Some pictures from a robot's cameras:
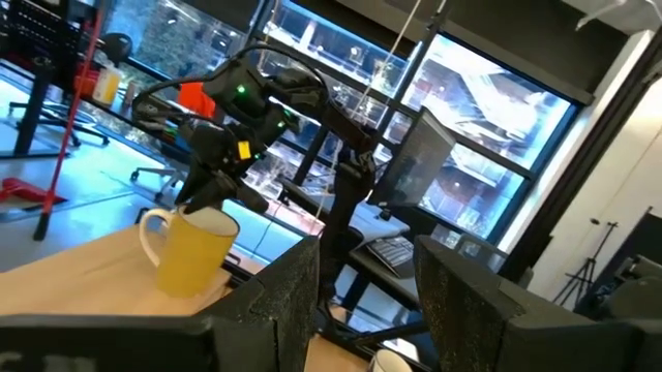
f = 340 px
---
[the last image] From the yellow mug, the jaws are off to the right as seen in the photo.
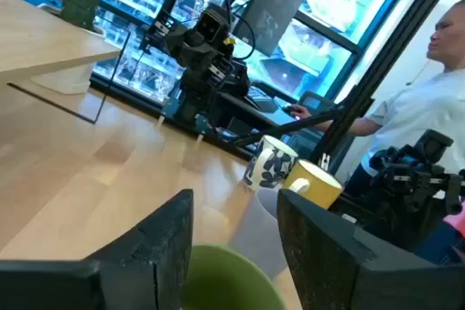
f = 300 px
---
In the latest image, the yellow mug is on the right.
